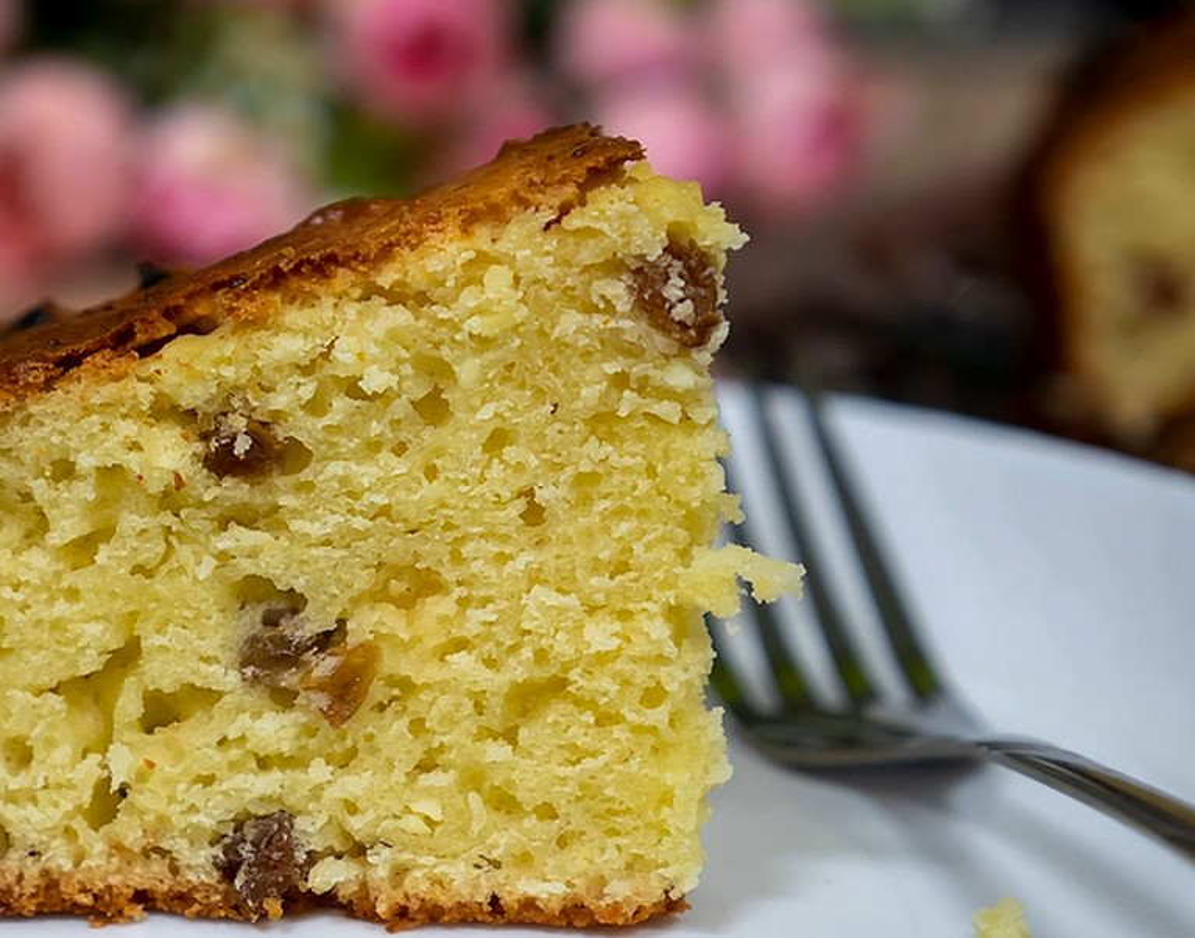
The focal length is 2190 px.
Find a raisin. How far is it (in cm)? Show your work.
Position in the image: (264, 863)
Edge pixels: (254, 918), (276, 811)
Span in pixels = sqrt((276 - 254)^2 + (918 - 811)^2) = 109 px
Physical span ≈ 1.0 cm
Depth = focal length * physical span / span in pixels = 2190 * 1.0 / 109 = 20.1 cm
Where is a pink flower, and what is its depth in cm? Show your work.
Position in the image: (212, 186)
Edge pixels: (136, 186), (312, 192)
Span in pixels = sqrt((312 - 136)^2 + (192 - 186)^2) = 176 px
Physical span ≈ 3.0 cm
Depth = focal length * physical span / span in pixels = 2190 * 3.0 / 176 = 37.3 cm
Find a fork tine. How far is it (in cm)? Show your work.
Position in the image: (873, 558)
Edge pixels: (801, 374), (929, 698)
Span in pixels = sqrt((929 - 801)^2 + (698 - 374)^2) = 348 px
Physical span ≈ 4.1 cm
Depth = focal length * physical span / span in pixels = 2190 * 4.1 / 348 = 25.8 cm
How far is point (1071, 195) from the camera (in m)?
0.396
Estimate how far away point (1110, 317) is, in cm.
39.6
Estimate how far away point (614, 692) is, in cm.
20.5
